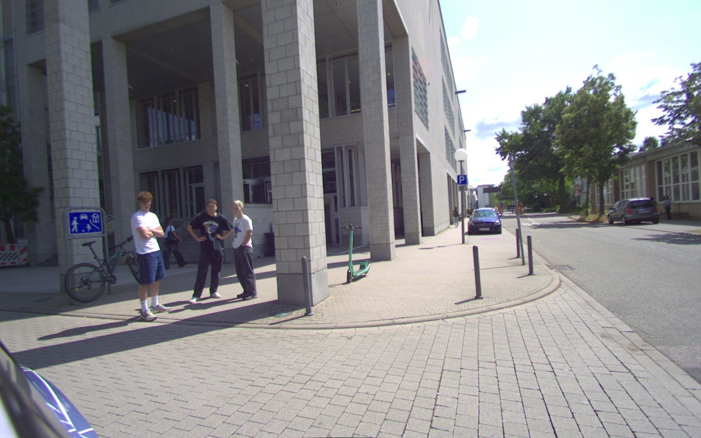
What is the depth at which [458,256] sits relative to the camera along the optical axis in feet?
36.5

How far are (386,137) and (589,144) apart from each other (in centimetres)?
2332

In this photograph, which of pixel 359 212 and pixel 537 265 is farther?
pixel 359 212

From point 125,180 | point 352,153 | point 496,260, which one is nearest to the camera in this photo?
point 496,260

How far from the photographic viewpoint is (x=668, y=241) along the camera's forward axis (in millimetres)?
12240

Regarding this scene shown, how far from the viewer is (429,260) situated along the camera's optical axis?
34.2 feet

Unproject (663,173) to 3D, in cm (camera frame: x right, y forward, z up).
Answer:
(2315, 2651, 313)

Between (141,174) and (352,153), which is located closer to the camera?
(352,153)

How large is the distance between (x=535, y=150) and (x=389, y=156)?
52241 mm

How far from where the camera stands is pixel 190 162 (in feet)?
65.9

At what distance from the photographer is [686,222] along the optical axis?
19376 millimetres

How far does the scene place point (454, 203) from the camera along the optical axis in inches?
1627

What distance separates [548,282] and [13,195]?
21412 millimetres

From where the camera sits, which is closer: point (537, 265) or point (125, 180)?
point (537, 265)

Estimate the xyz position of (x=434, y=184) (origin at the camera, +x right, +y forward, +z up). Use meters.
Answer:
(5.48, 22.35, 1.96)

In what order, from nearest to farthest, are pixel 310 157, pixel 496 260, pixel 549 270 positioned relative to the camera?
pixel 310 157 → pixel 549 270 → pixel 496 260

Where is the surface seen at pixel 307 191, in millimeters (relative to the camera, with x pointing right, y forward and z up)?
(-595, 5781, 408)

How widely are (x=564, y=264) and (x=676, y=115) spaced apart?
11811mm

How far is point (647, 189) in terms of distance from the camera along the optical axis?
2761cm

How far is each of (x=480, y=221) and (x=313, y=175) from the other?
16640mm

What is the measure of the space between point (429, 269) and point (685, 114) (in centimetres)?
1556

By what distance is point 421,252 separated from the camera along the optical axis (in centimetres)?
1280

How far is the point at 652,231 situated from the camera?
16.1 metres
